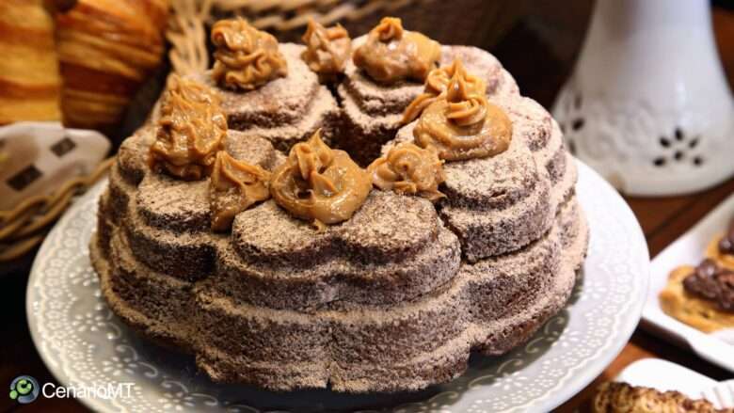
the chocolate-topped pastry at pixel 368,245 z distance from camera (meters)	0.612
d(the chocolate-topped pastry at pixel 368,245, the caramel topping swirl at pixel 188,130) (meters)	0.119
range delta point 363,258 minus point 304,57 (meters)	-0.147
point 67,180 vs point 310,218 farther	point 67,180
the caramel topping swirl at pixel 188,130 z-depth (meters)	0.663
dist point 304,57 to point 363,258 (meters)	0.188
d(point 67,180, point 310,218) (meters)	0.225
